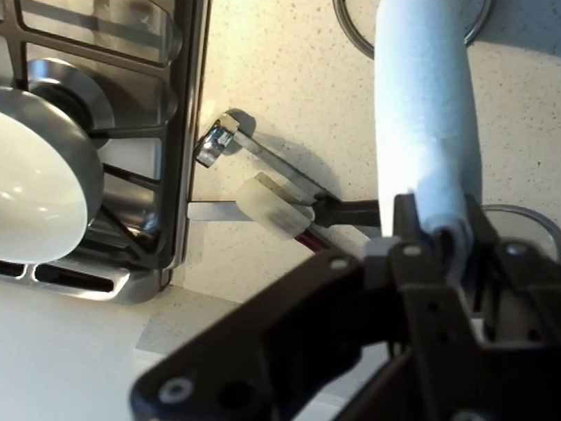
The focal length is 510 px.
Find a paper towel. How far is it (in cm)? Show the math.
Location: (426, 116)
Endpoints: (375, 119), (476, 115)
Span in the image = sqrt((476 - 375)^2 + (119 - 115)^2) = 101 px
Physical span ≈ 3.6 cm
Distance = focal length * physical span / span in the image = 510 * 3.6 / 101 = 18.2 cm
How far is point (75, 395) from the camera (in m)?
0.538
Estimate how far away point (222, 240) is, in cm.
61.3
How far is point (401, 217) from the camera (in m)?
0.152
